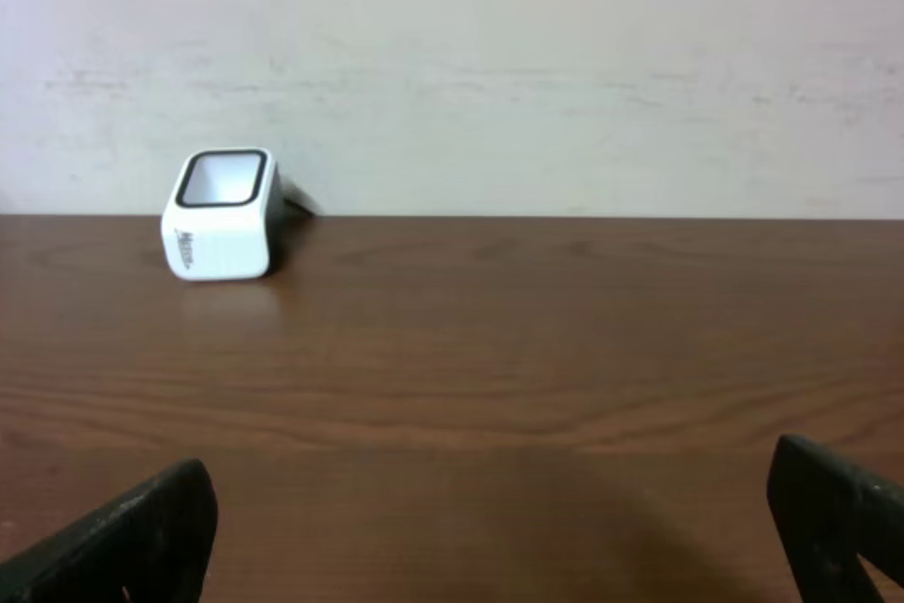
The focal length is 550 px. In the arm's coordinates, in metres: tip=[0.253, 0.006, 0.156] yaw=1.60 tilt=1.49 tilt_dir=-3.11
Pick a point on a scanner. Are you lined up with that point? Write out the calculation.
Scanner: at (220, 213)
Where the gripper would land, going straight down: below the image
Error right in the image ≈ -0.224 m
Error up in the image ≈ 0.372 m
Image right, in the arm's axes = (cos(yaw), sin(yaw)) = (cos(1.60), sin(1.60)) = (-0.029, 1.000)
Image up, in the arm's axes = (-sin(yaw), cos(yaw)) = (-1.000, -0.029)
Move = error right × image right + error up × image up = -0.224 × (-0.029, 1.000) + 0.372 × (-1.000, -0.029) = (-0.366, -0.235) m
New position = tip + move = (0.253, 0.006) + (-0.366, -0.235) = (-0.113, -0.229) m
Distance to move = √((-0.366)² + (-0.235)²) = 0.435 m
Lined up (within 0.02 m)? 0.435 ≥ 0.02, so no
